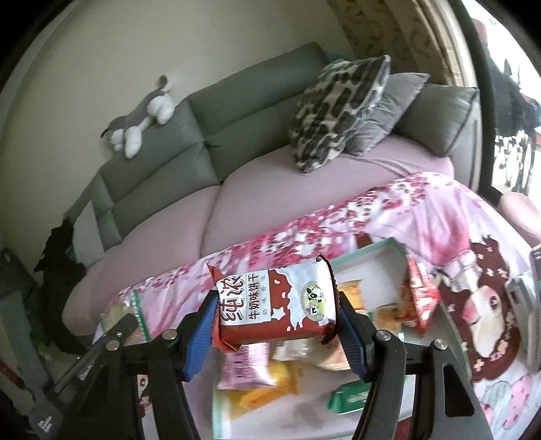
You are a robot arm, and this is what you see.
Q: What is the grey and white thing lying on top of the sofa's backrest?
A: It is a soft toy animal.
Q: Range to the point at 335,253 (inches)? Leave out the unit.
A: 13.2
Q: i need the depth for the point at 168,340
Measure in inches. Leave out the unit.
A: 2.6
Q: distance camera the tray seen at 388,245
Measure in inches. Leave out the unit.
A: 11.0
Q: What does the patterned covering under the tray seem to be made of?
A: It seems to be made of fabric.
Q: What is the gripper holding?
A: a red and white snack packet
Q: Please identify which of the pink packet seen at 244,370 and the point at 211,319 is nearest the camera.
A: point at 211,319
